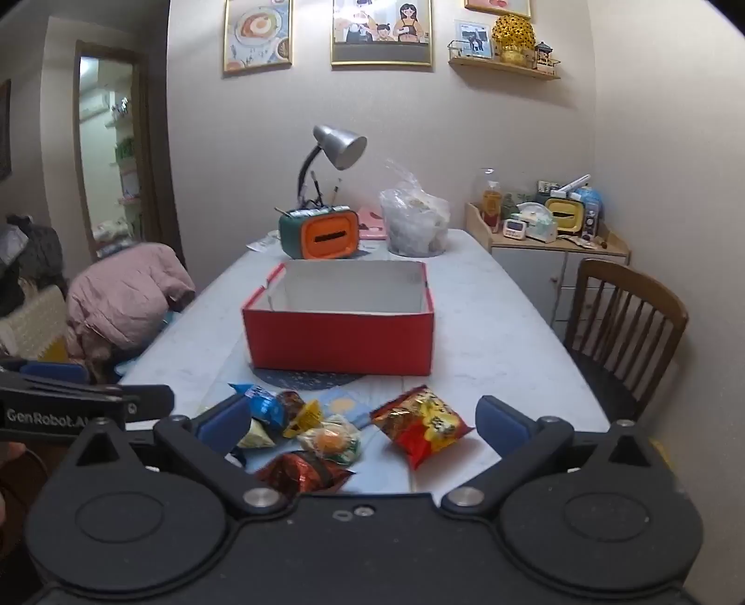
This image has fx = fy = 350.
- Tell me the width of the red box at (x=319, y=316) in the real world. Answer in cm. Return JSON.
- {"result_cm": 27.1}
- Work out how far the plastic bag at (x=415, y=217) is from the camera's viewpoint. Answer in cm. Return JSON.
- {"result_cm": 94.7}
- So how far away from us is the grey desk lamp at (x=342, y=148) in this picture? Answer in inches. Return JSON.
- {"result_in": 37.9}
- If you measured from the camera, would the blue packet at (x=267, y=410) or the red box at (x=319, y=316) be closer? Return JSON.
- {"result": "blue packet"}
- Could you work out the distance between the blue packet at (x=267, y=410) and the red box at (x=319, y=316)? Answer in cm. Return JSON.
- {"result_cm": 15.1}
